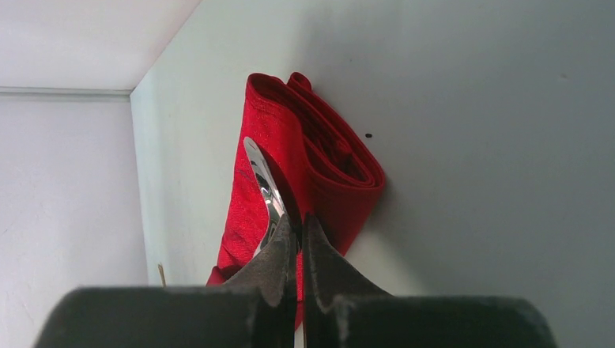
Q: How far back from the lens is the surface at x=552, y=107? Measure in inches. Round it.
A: Looks like 3 in.
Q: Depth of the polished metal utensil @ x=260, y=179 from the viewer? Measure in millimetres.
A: Depth: 148 mm.
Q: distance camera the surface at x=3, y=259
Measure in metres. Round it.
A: Its depth is about 0.82 m.
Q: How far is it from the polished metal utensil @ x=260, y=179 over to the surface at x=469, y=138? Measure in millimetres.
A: My estimate is 84 mm.
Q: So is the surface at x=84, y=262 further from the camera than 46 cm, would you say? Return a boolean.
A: true
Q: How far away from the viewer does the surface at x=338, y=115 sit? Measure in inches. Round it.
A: Around 6 in.
